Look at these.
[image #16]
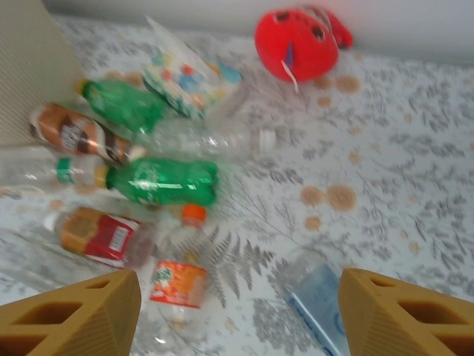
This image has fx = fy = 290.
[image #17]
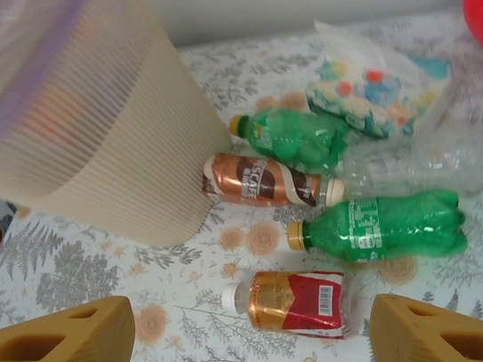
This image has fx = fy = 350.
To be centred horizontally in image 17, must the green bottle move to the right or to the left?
left
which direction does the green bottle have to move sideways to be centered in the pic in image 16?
right
